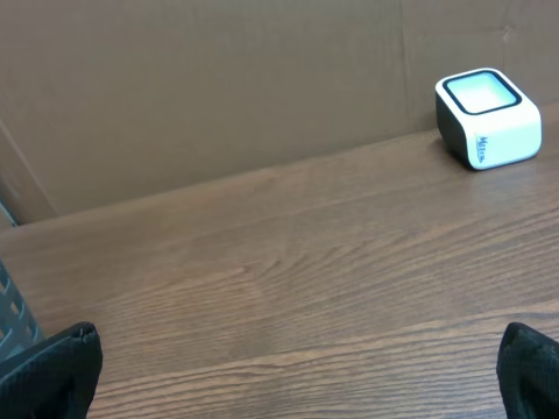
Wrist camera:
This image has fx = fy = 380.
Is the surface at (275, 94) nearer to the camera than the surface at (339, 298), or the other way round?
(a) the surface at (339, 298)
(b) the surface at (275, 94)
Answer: a
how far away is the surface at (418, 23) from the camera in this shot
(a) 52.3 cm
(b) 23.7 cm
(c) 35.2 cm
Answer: a
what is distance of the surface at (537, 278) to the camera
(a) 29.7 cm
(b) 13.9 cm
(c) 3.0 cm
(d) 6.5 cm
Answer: a
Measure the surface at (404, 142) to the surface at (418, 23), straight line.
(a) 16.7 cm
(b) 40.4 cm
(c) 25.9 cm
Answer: a
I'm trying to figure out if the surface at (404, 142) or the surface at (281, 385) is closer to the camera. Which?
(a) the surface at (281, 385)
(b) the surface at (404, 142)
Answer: a
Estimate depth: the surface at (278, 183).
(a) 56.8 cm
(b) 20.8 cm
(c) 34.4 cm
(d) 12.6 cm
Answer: a
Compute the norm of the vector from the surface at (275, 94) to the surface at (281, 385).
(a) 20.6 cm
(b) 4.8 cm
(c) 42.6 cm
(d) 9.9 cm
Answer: c
